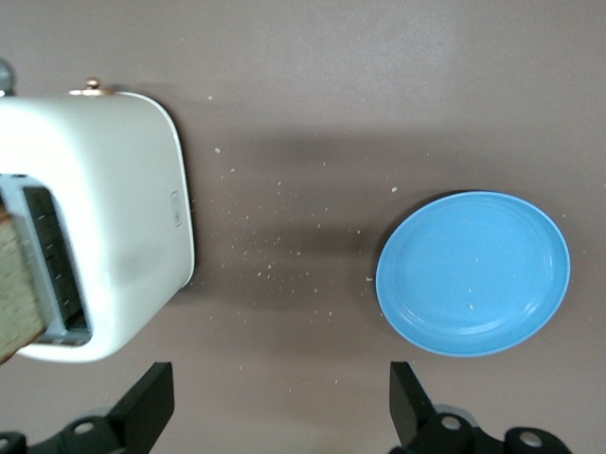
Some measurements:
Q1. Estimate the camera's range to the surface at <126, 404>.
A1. around 0.117 meters

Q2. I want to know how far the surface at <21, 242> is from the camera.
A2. around 0.290 meters

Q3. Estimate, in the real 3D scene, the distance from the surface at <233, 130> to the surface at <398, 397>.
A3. around 0.327 meters

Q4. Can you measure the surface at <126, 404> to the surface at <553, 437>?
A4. around 0.124 meters

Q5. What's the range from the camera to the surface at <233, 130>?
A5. around 0.392 meters

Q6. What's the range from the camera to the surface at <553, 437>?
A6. around 0.095 meters

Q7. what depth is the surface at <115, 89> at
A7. around 0.393 meters

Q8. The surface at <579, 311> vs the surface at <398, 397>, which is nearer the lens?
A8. the surface at <398, 397>

